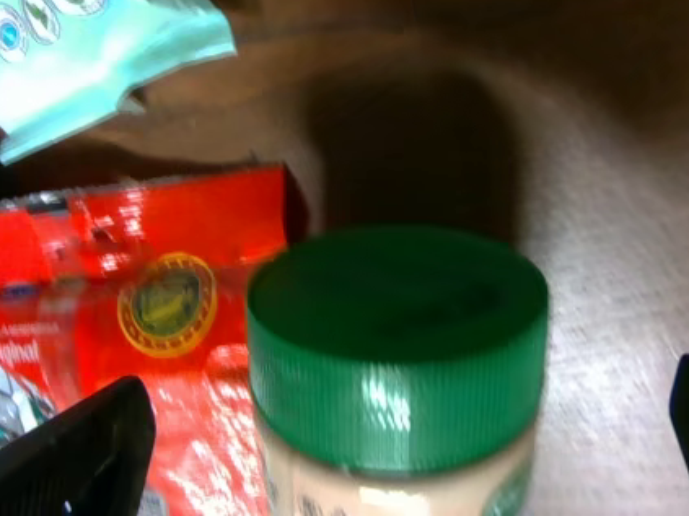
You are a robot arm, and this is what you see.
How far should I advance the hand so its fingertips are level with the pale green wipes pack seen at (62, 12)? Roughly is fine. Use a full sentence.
In the gripper's forward direction, the gap from the tips to the pale green wipes pack seen at (62, 12) measures 5 cm.
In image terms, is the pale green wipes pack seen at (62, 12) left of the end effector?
Yes
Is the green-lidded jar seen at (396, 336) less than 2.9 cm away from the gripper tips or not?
Yes
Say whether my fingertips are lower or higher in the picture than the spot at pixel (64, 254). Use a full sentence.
The fingertips are lower in the picture.
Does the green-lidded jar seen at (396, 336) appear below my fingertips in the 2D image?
No.
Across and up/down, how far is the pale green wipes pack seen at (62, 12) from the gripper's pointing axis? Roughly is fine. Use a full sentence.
To line the gripper up with the pale green wipes pack seen at (62, 12) in its own frame, it should move 8 cm left and 6 cm up.
